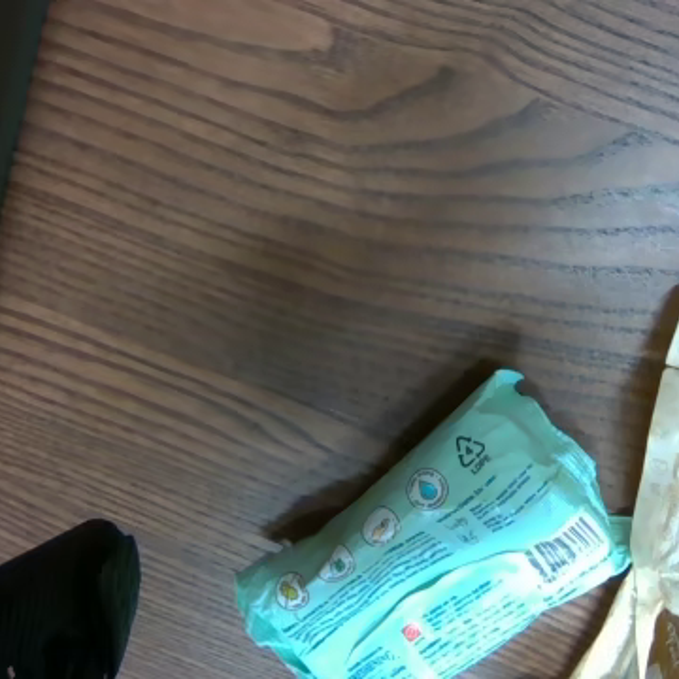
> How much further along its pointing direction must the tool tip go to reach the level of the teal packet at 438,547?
8 cm
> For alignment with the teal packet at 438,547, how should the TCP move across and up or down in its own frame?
right: 1 cm, then down: 7 cm
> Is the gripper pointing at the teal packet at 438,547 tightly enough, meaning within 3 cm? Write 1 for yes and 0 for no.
0
